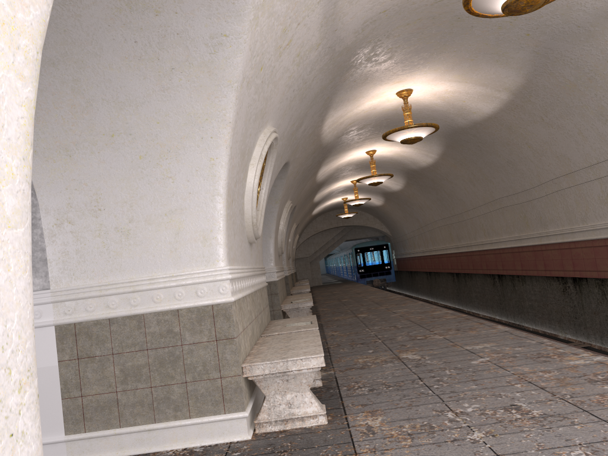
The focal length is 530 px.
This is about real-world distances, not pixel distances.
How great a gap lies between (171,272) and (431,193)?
14.4 m

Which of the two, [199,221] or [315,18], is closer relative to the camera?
[199,221]

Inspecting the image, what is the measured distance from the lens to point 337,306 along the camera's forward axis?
13997 mm

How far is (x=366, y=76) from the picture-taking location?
787cm

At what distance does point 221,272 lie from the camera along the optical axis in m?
3.80

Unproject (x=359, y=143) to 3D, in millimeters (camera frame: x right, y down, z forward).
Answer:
(1360, -2058, 12899)

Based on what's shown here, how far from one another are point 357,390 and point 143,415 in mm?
1887

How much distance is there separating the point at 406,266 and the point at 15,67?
85.9ft

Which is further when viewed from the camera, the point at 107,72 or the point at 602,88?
the point at 602,88

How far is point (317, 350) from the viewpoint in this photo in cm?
406

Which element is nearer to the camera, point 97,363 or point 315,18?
point 97,363

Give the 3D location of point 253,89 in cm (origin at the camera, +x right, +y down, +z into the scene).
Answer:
(-39, -107, 407)

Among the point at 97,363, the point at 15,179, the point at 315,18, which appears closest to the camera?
the point at 15,179

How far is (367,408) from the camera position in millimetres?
4102

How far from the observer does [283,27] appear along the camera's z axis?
13.3 ft

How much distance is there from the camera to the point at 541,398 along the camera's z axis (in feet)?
12.3

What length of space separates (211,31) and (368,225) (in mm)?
25568

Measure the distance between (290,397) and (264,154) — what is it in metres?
2.30

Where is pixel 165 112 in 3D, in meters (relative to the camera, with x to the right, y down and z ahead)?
(-0.95, -0.79, 3.61)

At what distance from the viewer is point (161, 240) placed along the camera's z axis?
3839 millimetres

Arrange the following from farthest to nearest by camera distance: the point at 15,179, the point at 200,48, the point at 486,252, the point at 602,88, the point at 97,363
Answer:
the point at 486,252, the point at 602,88, the point at 97,363, the point at 200,48, the point at 15,179

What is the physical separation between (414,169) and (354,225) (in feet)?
43.2

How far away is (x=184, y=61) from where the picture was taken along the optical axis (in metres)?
3.39
